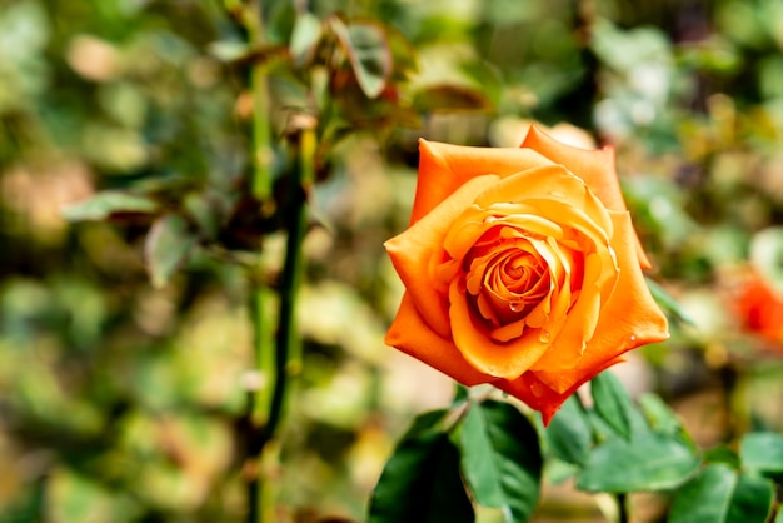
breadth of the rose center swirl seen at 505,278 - 3.0 cm
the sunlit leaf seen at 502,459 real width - 2.7 cm
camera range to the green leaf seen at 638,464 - 42.6 cm
